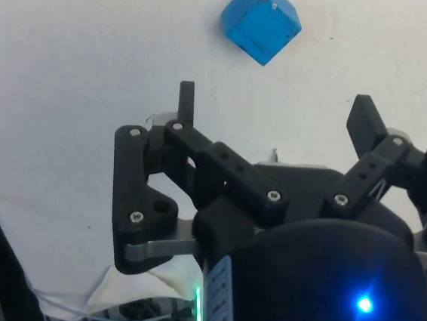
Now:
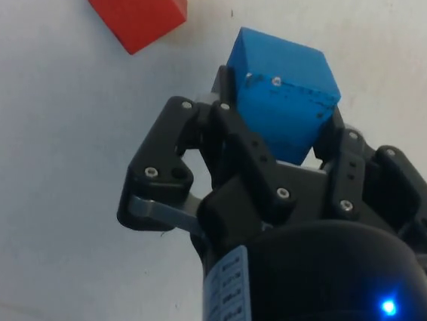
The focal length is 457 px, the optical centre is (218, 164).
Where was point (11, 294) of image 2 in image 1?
[13, 187]
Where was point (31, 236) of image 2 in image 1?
[23, 126]
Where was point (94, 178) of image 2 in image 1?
[74, 62]
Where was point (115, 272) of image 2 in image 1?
[106, 161]
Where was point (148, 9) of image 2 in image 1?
out of view
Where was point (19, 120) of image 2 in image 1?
out of view
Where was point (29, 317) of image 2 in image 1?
[33, 210]
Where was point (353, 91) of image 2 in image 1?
out of view
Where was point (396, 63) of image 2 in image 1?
out of view
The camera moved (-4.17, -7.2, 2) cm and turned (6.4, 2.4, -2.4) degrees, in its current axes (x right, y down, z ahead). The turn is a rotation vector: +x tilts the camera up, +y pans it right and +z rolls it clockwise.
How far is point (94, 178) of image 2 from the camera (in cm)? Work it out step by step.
Same point in image 1: (74, 62)
Lens distortion: small
With the camera's turn undone = (74, 62) rotated by (-6.4, -2.4, 2.4) degrees = (59, 107)
Disparity in y = 107 - 178 = -71 px
Pixels from centre = 107 - 164 = -57 px
Depth = (focal length × move down - pixels from centre × move ahead) / disparity = (457 × (-7.2) - (-57) × 2) / (-71) = (-3290.4 - (-114)) / (-71) = -3176.4 / (-71) = 44.7 cm
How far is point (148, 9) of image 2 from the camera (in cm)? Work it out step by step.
Same point in image 1: out of view, so can't triangulate
Depth by eye ≈ 30.8 cm
